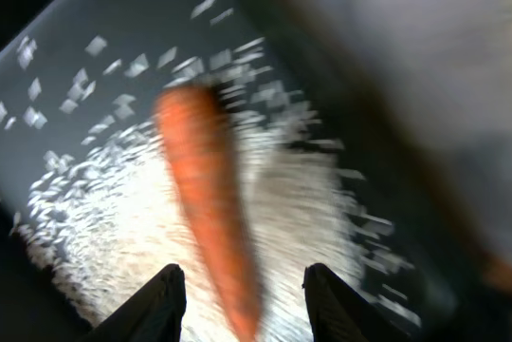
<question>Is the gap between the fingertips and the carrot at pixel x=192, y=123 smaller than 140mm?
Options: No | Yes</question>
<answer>Yes</answer>
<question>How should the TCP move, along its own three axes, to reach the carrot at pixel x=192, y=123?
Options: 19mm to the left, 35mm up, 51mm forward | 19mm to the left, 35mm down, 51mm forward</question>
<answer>19mm to the left, 35mm up, 51mm forward</answer>
